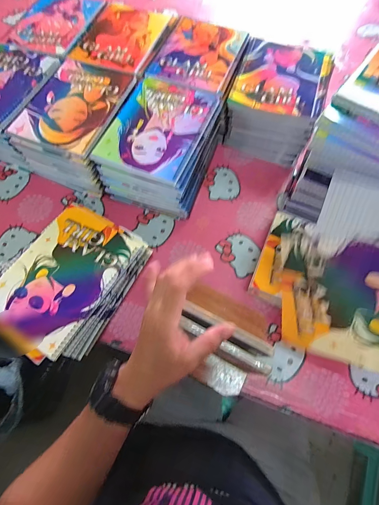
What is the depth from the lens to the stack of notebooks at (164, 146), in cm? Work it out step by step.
Opposite edges: (174, 82), (136, 204)
True size across the line of sight ≈ 24.0 cm
Apparent size = sqrt((174 - 136)^2 + (204 - 82)^2) = 128 px
Focal length ≈ 270 px
Distance = focal length * true size / apparent size = 270 * 24.0 / 128 = 50.6 cm
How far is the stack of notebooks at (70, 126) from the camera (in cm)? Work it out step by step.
Opposite edges: (83, 63), (48, 179)
True size across the line of sight ≈ 23.4 cm
Apparent size = sqrt((83 - 48)^2 + (179 - 63)^2) = 121 px
Distance = focal length * true size / apparent size = 270 * 23.4 / 121 = 52.2 cm
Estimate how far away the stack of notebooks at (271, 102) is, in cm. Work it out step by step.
Opposite edges: (294, 46), (260, 159)
True size across the line of sight ≈ 24.0 cm
Apparent size = sqrt((294 - 260)^2 + (159 - 46)^2) = 118 px
Distance = focal length * true size / apparent size = 270 * 24.0 / 118 = 54.9 cm
